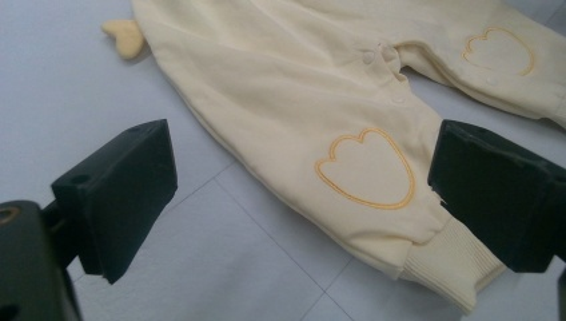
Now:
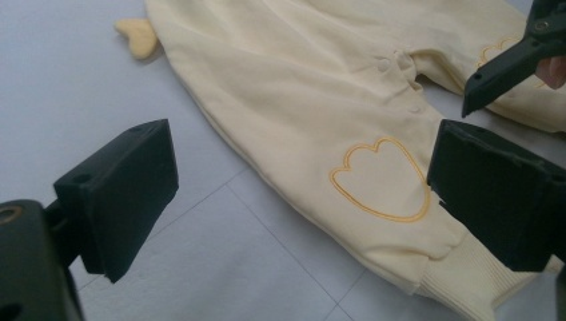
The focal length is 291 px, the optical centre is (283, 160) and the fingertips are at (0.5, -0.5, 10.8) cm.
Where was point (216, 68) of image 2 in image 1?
[202, 66]
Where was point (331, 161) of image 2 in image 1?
[317, 152]
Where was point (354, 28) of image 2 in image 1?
[339, 23]
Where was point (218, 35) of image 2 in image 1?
[204, 33]
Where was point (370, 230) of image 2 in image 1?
[355, 218]
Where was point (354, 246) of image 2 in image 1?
[338, 234]
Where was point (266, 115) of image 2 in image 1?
[252, 110]
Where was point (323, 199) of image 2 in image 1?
[308, 189]
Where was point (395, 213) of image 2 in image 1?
[380, 201]
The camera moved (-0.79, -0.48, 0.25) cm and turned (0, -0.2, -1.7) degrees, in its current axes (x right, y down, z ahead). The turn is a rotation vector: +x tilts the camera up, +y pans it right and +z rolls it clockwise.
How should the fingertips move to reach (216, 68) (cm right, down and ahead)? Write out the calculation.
Match in image 1: (202, 66)
Lens distortion: small
With the camera's turn undone = (202, 66) rotated by (0, 0.2, 1.7) degrees = (206, 64)
Shift in x = 206 − 216 = -10 px
Pixels from centre = 206 − 283 = -77 px
Depth = (focal length × move right − pixels from centre × move ahead) / shift = (291 × (-0.79) − (-77) × 0.25) / (-10) = (-229.89 − (-19.25)) / (-10) = -210.64 / (-10) = 21.1 cm
Right of the camera = (x − centre x) × depth / focal length = (216 − 283) × 21.1 / 291 = -4.9 cm
Down from the camera = (y − centre y) × depth / focal length = (68 − 160) × 21.1 / 291 = -6.7 cm
From the fingertips = (right, down, depth) − fingertips = (-4.9, -6.7, 21.1) − (0.5, -0.5, 10.8) = (-5.4, -6.2, 10.3) cm
Between the fingers? no
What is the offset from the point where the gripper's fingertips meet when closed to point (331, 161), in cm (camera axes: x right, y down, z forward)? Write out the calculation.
Match in image 1: (317, 152)
Lens distortion: small
With the camera's turn undone = (317, 152) rotated by (0, 0.2, 1.7) degrees = (318, 153)
Shift in x = 318 − 331 = -13 px
Pixels from centre = 318 − 283 = 35 px
Depth = (focal length × move right − pixels from centre × move ahead) / shift = (291 × (-0.79) − 35 × 0.25) / (-13) = (-229.89 − 8.75) / (-13) = -238.64 / (-13) = 18.4 cm
Right of the camera = (x − centre x) × depth / focal length = (331 − 283) × 18.4 / 291 = 3.0 cm
Down from the camera = (y − centre y) × depth / focal length = (161 − 160) × 18.4 / 291 = 0.1 cm
From the fingertips = (right, down, depth) − fingertips = (3.0, 0.1, 18.4) − (0.5, -0.5, 10.8) = (2.5, 0.6, 7.6) cm
Between the fingers? no
